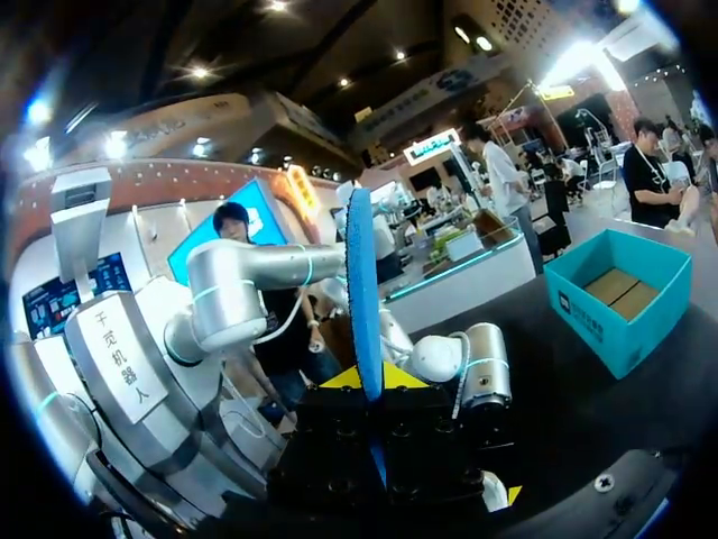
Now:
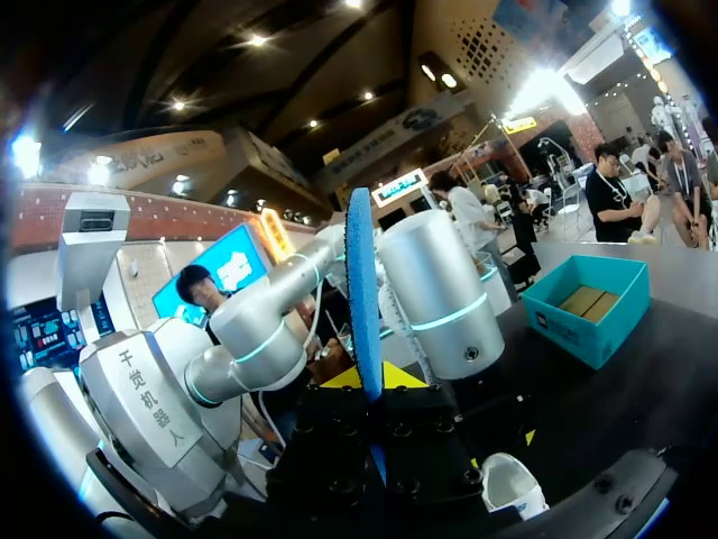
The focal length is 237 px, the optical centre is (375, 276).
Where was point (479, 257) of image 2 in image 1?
[506, 221]
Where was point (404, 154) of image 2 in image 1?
[438, 114]
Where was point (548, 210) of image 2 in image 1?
[583, 183]
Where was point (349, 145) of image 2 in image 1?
[381, 104]
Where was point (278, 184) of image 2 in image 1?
[307, 141]
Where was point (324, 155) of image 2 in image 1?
[356, 113]
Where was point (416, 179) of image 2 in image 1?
[450, 139]
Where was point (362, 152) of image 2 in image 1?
[395, 110]
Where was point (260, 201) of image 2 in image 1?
[287, 158]
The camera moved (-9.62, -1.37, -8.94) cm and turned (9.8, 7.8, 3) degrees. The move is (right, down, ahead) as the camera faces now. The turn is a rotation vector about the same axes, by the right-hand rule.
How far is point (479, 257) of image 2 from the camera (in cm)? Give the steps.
Same point in image 1: (506, 221)
Lens distortion: too large to triangulate
Estimated depth ≈ 177.5 cm
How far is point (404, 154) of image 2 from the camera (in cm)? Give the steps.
Same point in image 1: (438, 114)
Lens distortion: too large to triangulate
Estimated depth ≈ 591.1 cm
